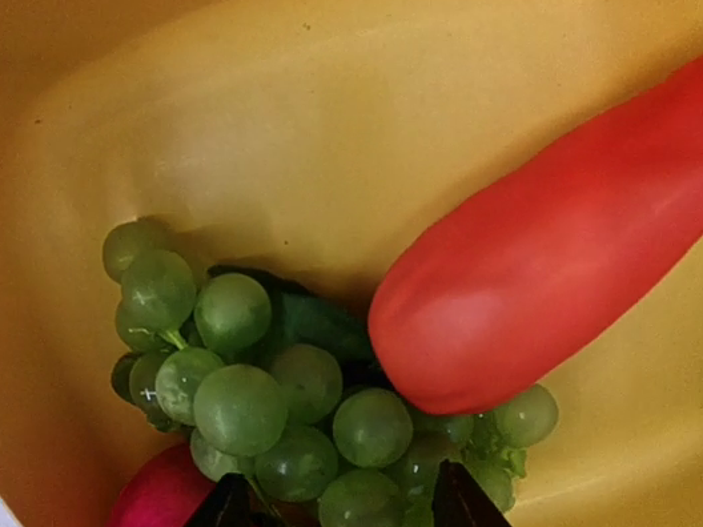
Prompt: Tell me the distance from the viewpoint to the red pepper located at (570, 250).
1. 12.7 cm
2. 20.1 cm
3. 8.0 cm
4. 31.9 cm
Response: 3. 8.0 cm

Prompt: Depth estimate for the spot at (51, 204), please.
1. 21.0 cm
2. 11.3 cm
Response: 2. 11.3 cm

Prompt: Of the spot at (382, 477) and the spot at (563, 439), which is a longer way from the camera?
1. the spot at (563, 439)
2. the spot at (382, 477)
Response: 1. the spot at (563, 439)

